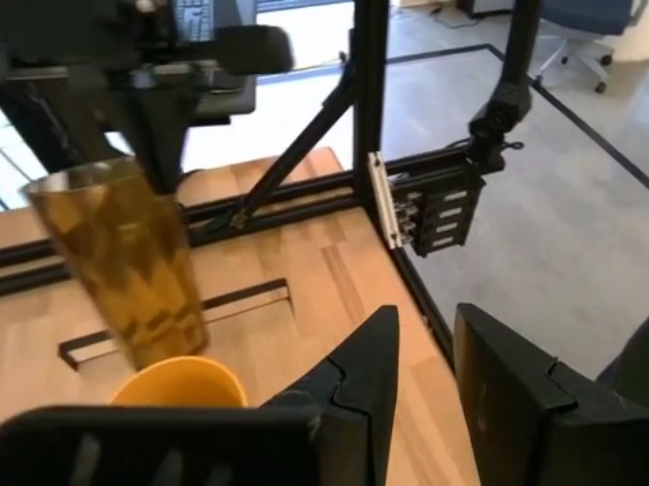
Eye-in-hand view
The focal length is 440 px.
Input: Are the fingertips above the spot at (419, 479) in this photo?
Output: Yes
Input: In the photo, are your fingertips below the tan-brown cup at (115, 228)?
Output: Yes
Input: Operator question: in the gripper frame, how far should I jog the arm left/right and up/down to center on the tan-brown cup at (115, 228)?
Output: Left by 19.6 cm, down by 3.3 cm
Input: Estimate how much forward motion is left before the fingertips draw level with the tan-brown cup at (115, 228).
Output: 18.4 cm
